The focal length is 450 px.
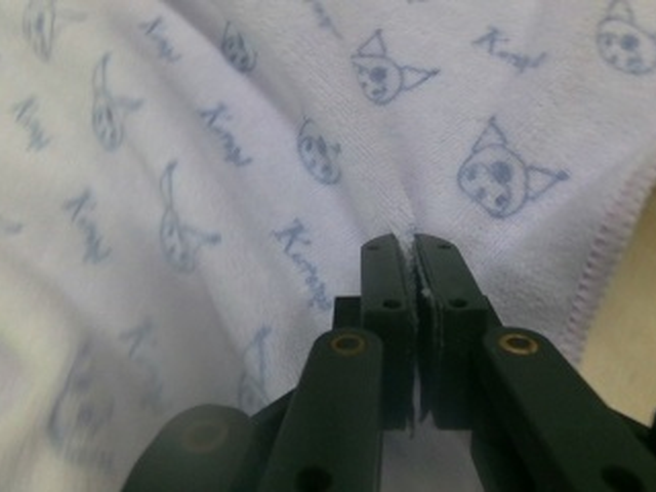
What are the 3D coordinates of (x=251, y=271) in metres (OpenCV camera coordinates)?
(-0.020, 0.007, 0.122)

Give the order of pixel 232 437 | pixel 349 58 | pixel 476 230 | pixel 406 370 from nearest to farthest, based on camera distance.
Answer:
1. pixel 232 437
2. pixel 406 370
3. pixel 476 230
4. pixel 349 58

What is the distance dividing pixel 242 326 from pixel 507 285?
66mm

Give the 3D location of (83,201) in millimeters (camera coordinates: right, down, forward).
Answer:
(-81, -15, 154)

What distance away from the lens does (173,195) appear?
0.139 metres

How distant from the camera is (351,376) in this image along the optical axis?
0.204 feet

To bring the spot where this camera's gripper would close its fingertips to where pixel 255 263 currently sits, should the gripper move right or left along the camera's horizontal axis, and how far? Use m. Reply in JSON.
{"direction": "left", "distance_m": 0.038}

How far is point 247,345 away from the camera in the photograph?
0.114m

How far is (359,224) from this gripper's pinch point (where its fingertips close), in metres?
0.017

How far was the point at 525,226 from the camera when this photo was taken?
0.099 m

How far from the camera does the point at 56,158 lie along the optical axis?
0.553 feet

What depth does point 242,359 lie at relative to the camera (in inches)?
4.44

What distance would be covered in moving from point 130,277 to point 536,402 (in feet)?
0.378

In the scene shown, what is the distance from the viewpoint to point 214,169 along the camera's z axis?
14.2 cm

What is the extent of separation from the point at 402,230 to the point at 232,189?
57 mm

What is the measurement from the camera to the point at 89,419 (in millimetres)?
111

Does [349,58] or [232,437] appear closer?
[232,437]

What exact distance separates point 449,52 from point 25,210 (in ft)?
0.485

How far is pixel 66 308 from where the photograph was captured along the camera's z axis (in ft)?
0.430

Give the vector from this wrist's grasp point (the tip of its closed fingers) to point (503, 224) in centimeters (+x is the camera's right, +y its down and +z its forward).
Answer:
(2.3, -1.1, -0.9)

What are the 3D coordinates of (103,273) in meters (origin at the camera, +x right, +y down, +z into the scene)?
(-0.066, 0.008, 0.137)

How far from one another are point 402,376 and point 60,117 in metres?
0.165

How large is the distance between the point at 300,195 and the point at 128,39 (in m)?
0.101

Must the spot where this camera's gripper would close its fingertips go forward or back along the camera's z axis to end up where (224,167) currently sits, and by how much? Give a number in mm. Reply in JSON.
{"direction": "forward", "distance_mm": 31}

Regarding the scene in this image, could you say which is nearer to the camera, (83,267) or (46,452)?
(46,452)

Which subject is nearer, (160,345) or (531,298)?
(531,298)

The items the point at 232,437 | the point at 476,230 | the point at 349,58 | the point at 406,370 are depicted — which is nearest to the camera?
the point at 232,437
